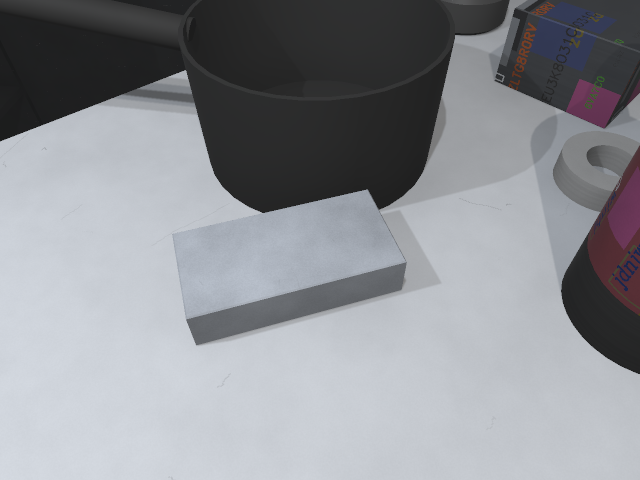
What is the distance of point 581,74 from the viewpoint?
1.263 feet

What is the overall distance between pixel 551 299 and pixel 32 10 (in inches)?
14.10

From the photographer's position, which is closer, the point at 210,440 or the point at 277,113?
the point at 210,440

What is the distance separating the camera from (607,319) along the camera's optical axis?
25.7 cm

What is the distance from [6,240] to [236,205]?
148 millimetres

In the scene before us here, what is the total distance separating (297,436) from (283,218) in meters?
0.121

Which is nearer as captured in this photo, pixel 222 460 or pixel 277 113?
pixel 222 460

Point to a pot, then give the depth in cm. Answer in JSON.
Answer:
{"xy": [296, 61], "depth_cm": 42.3}

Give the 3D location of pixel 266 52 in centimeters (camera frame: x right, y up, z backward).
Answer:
(-4.3, 14.9, -40.7)

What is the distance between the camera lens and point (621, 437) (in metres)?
0.243

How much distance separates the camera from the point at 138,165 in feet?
1.228

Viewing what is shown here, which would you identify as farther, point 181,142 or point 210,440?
point 181,142

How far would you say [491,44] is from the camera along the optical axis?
0.481 metres

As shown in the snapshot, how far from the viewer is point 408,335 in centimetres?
28.0

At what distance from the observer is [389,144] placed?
300mm

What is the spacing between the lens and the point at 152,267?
1.026 feet

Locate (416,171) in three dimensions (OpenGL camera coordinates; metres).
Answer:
(0.065, 0.046, -0.346)

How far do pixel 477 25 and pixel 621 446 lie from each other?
385mm
